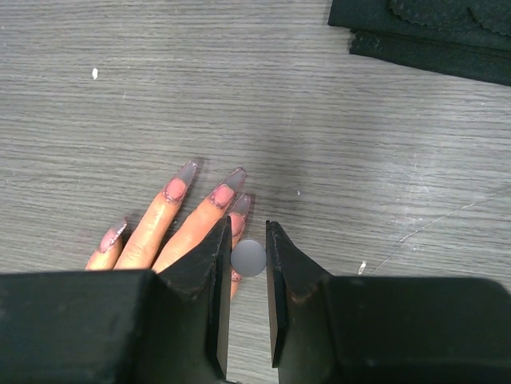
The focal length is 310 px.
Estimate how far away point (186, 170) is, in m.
0.168
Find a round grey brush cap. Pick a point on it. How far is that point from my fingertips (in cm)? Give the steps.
Where the fingertips would meet: pixel (250, 229), depth ≈ 14.9 cm
Round grey brush cap: pixel (249, 254), depth ≈ 11.3 cm
Forward = object depth − fingertip depth = 11.3 − 14.9 = -3.6 cm
Right of the fingertips ≈ 0.0 cm
Down from the fingertips ≈ 0.4 cm
Total distance = √(forward² + right² + down²) = √((-3.6)² + 0.0² + 0.4²) = 3.6 cm
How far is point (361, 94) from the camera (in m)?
0.152
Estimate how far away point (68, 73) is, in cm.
18.0
